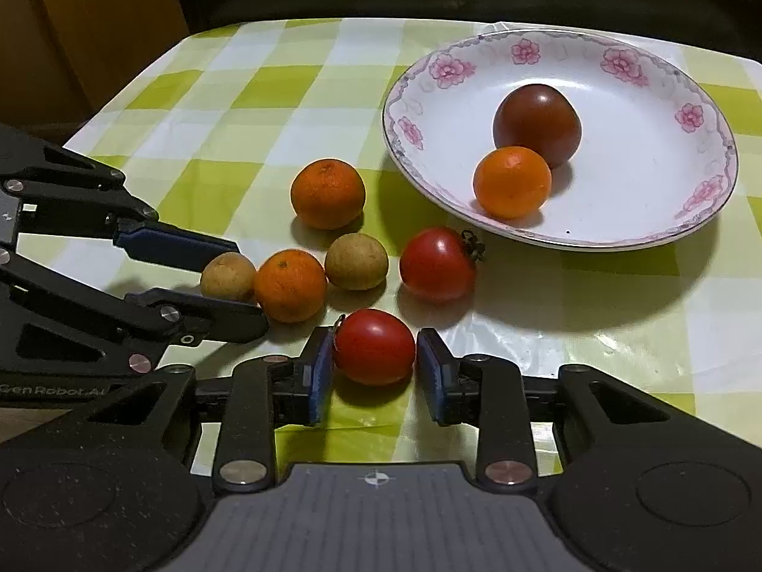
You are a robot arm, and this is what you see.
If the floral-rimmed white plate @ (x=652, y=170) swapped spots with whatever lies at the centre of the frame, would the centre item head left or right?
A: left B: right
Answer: B
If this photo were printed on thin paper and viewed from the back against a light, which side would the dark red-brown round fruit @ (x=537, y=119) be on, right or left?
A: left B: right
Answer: A
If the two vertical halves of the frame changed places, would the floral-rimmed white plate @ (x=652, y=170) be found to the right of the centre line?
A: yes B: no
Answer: B
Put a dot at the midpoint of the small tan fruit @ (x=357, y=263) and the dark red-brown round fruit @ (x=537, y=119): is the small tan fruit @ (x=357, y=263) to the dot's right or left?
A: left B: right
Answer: A
